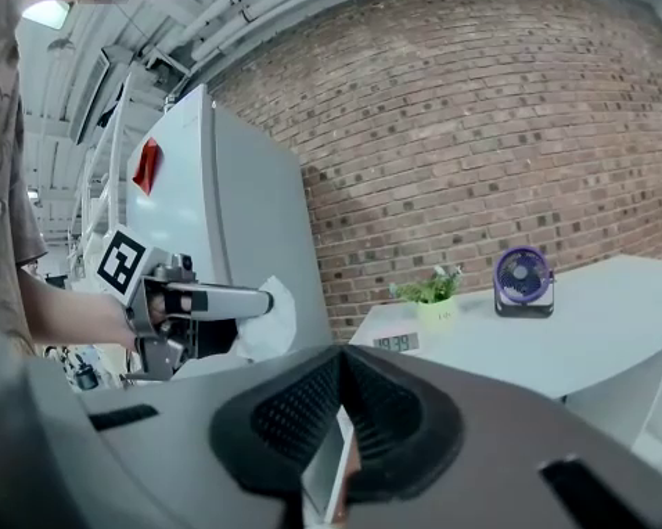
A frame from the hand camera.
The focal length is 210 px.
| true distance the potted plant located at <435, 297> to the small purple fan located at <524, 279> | 25.2 centimeters |
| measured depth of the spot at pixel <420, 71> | 66.9 centimeters |
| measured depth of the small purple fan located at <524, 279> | 42.4 centimeters |
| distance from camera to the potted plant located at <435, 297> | 58.1 centimeters |
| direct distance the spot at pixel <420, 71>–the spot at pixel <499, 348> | 110.8 centimeters |
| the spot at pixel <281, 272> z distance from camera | 66.2 centimeters |
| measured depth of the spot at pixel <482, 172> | 66.7 centimeters |
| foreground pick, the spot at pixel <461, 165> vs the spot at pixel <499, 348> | the spot at pixel <499, 348> |
